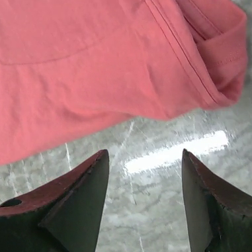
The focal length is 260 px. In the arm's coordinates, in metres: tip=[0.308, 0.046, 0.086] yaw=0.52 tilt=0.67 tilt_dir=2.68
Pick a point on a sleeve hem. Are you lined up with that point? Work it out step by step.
Sleeve hem: pixel (227, 66)
Where the gripper would land, going straight down: (185, 119)
Gap right in the image ≈ 0.032 m
Gap up in the image ≈ 0.046 m
Image right, in the arm's axes = (cos(yaw), sin(yaw)) = (cos(0.52), sin(0.52)) = (0.868, 0.497)
Image up, in the arm's axes = (-sin(yaw), cos(yaw)) = (-0.497, 0.868)
Move = gap right × image right + gap up × image up = 0.032 × (0.868, 0.497) + 0.046 × (-0.497, 0.868) = (0.005, 0.056) m
Target = tip + move = (0.308, 0.046) + (0.005, 0.056) = (0.313, 0.102) m
Distance to move = √(0.005² + 0.056²) = 0.056 m
Lined up (within 0.02 m)? 0.056 ≥ 0.02, so no
